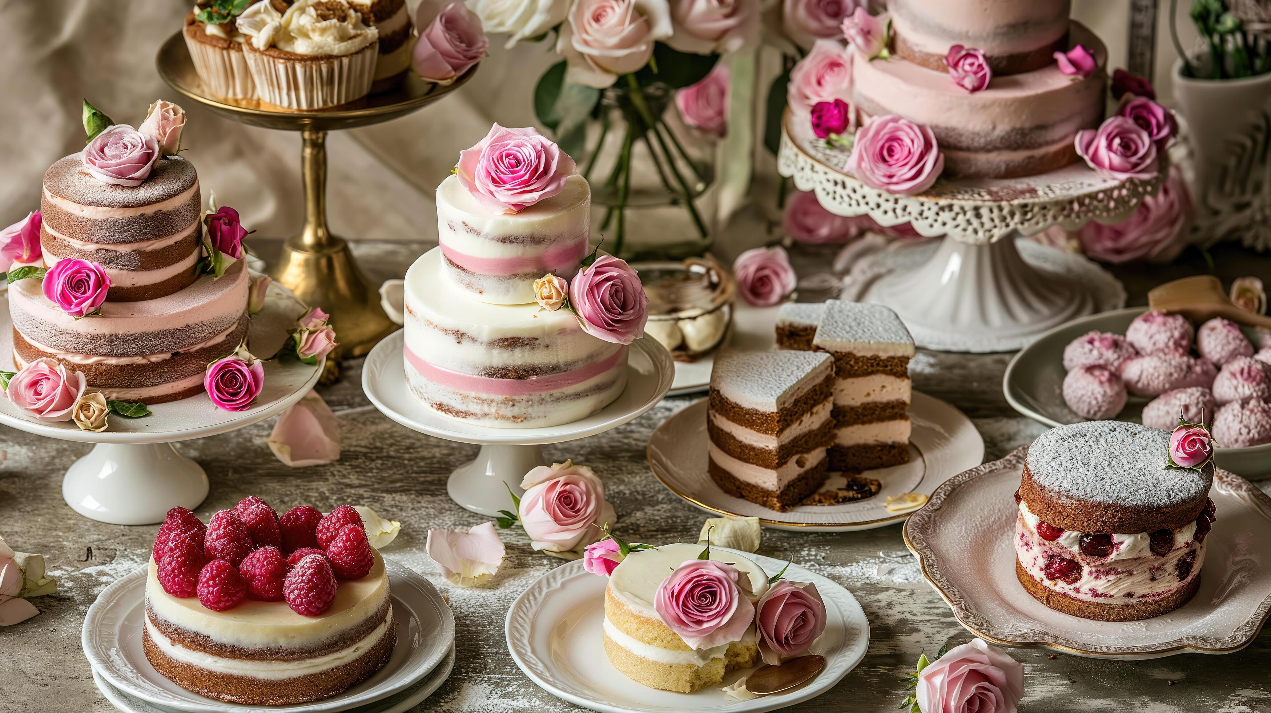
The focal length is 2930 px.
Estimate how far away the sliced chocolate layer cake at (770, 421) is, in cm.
174.8
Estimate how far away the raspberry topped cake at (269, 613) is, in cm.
155.8
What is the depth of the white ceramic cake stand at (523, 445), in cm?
174.6
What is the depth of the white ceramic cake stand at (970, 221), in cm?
196.9
